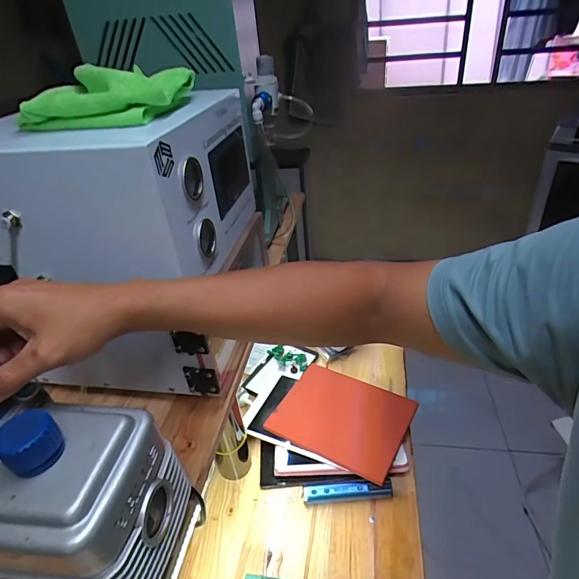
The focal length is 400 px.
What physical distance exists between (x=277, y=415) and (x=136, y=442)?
515 mm

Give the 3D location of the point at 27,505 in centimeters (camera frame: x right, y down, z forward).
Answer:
(-16.9, 13.9, 26.6)

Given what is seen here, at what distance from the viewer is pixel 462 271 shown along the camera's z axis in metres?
0.301

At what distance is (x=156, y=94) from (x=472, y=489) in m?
1.465

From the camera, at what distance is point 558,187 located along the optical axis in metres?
1.254

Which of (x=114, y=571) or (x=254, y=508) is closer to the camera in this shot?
(x=114, y=571)

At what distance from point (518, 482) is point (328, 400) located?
929 mm

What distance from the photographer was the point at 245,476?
2.439ft

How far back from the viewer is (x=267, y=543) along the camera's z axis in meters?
0.651

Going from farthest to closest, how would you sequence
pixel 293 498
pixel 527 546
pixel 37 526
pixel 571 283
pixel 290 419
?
pixel 527 546 → pixel 290 419 → pixel 293 498 → pixel 37 526 → pixel 571 283

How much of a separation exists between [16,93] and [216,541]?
5.224 feet

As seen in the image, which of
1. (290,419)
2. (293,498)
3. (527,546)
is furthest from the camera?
(527,546)

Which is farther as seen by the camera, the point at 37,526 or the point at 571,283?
the point at 37,526

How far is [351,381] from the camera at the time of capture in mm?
840

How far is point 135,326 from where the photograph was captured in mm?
335

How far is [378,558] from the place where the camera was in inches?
24.49

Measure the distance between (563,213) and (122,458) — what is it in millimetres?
1430

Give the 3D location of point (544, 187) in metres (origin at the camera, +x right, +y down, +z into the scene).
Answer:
(0.910, -0.364, 1.415)

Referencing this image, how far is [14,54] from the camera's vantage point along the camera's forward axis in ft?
4.902

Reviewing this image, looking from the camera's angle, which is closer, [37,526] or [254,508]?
[37,526]

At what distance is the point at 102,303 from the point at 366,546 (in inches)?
22.35

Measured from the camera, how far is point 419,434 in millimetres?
1486

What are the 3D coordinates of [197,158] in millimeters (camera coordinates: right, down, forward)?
(-96, -138, 425)
